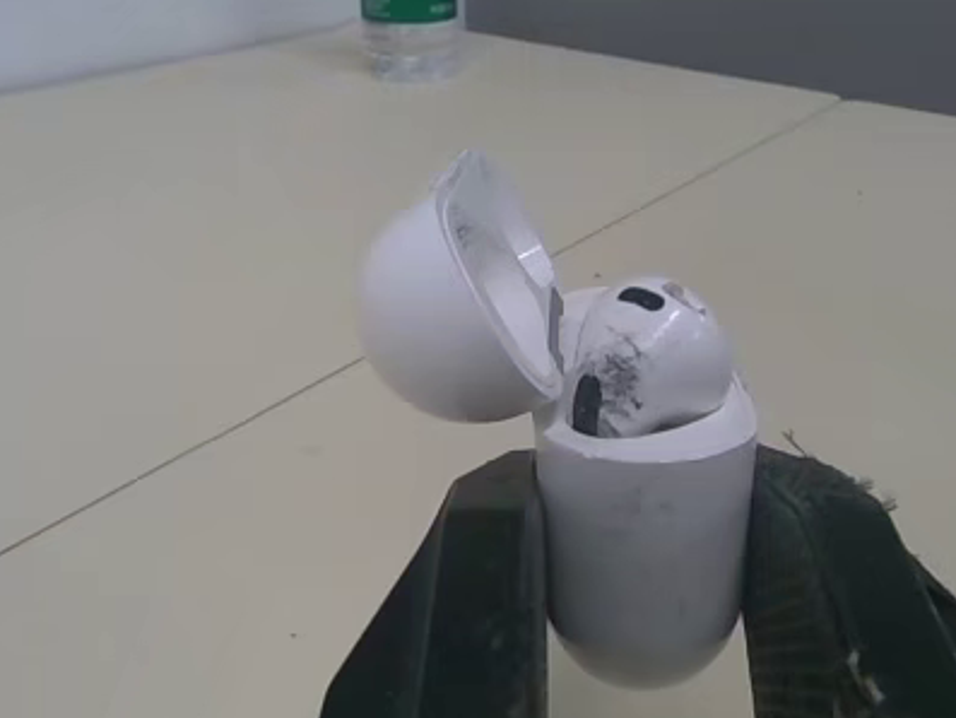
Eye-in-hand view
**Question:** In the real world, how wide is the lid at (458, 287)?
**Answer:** Approximately 0.7 inches.

